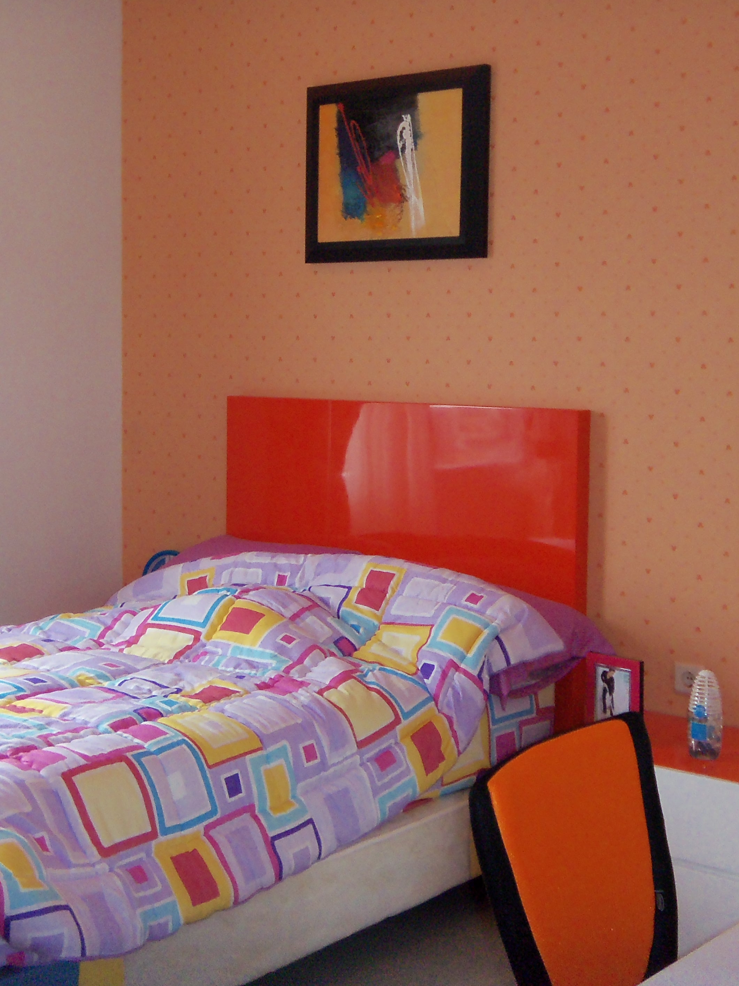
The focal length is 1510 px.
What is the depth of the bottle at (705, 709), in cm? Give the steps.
Edges: (705, 669), (705, 759)
Actual size ≈ 21.3 cm
Size in the image = 759 − 669 = 90 px
Depth = focal length × actual size / size in the image = 1510 × 21.3 / 90 = 357.4 cm
